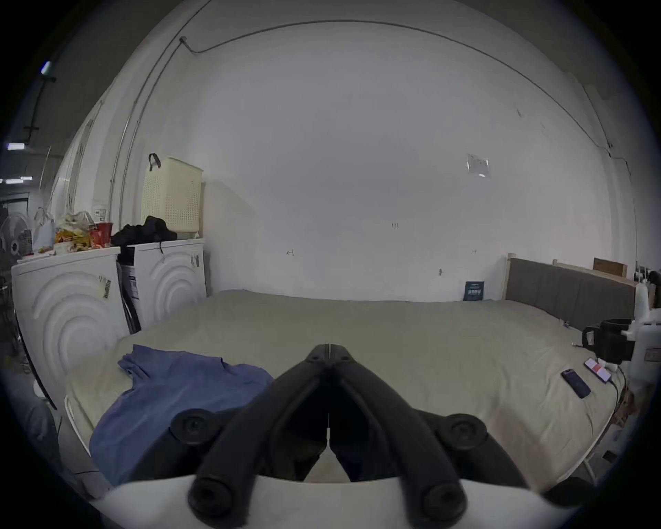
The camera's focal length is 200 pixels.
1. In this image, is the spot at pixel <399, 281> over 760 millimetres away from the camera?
yes
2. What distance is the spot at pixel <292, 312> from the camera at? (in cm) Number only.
91.6
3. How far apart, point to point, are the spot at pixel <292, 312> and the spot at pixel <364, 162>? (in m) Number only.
0.976
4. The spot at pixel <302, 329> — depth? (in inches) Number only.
28.9
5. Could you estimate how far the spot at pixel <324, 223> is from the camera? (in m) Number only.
1.175
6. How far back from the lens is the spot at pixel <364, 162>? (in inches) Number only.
43.5
